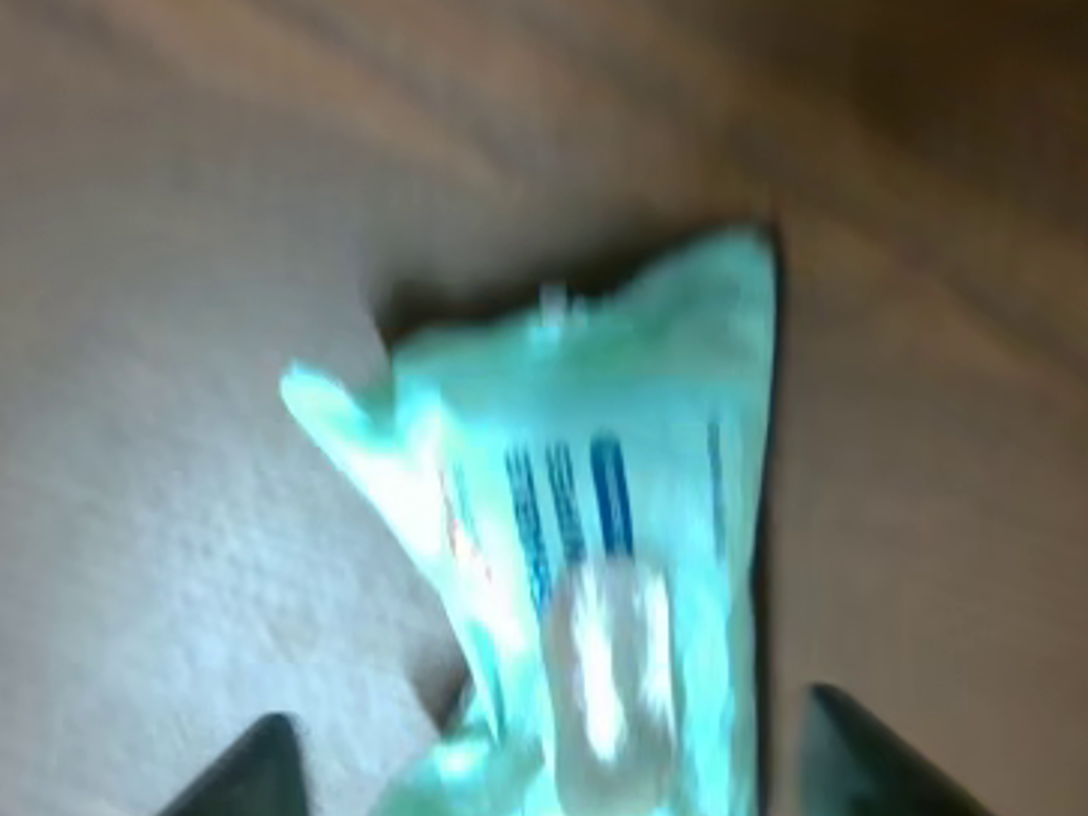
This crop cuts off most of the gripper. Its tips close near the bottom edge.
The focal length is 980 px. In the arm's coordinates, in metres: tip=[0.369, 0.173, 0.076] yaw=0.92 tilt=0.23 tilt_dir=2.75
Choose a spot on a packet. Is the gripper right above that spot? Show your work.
Packet: pixel (567, 586)
Going straight down, the gripper lands at: (547, 606)
Gap right in the picture ≈ 0.003 m
Gap up in the picture ≈ 0.002 m
Picture right, in the arm's axes = (cos(yaw), sin(yaw)) = (cos(0.92), sin(0.92)) = (0.606, 0.796)
Picture up, in the arm's axes = (-sin(yaw), cos(yaw)) = (-0.796, 0.606)
Move = gap right · picture right + gap up · picture up = 0.003 · (0.606, 0.796) + 0.002 · (-0.796, 0.606) = (0.000, 0.004) m
Target = tip + move = (0.369, 0.173) + (0.000, 0.004) = (0.369, 0.177) m
Distance to move = √(0.000² + 0.004²) = 0.004 m
Lined up (within 0.02 m)? 0.004 < 0.02, so yes
